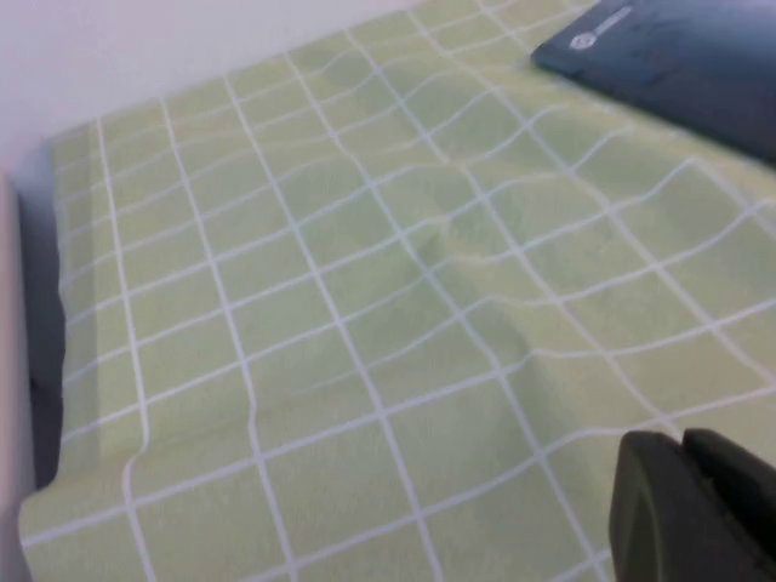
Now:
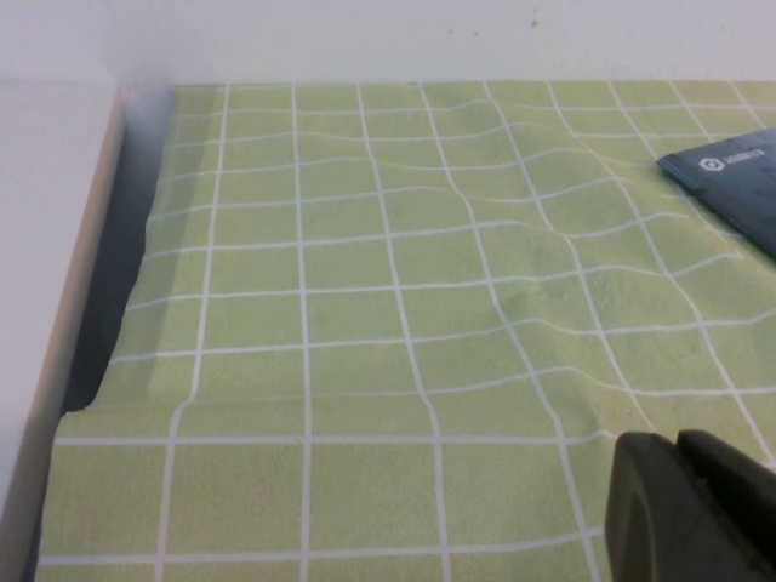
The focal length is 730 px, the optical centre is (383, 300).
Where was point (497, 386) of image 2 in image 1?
[430, 338]
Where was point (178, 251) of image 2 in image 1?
[95, 309]
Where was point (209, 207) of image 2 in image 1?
[113, 254]
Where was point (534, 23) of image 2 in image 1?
out of view
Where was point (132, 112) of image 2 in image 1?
[19, 179]
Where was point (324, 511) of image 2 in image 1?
[297, 518]
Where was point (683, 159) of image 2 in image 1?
[554, 46]
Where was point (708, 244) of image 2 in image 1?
[596, 126]
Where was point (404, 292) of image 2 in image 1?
[323, 275]
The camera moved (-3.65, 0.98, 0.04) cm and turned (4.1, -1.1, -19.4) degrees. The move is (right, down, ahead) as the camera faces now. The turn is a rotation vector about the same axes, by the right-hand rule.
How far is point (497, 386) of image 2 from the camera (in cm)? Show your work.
In image 1: (430, 338)
Lens distortion: small
With the camera's turn undone = (430, 338) rotated by (-4.1, 1.1, 19.4) degrees = (420, 406)
Shift in x = 420 - 497 = -77 px
Pixels from centre = 420 - 383 = 37 px
Depth = (focal length × move right - pixels from centre × move ahead) / shift = (730 × (-3.65) - 37 × 0.04) / (-77) = (-2664.5 - 1.48) / (-77) = -2665.98 / (-77) = 34.6 cm
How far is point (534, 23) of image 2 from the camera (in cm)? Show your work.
In image 1: out of view, so can't triangulate
Estimated depth ≈ 63.2 cm
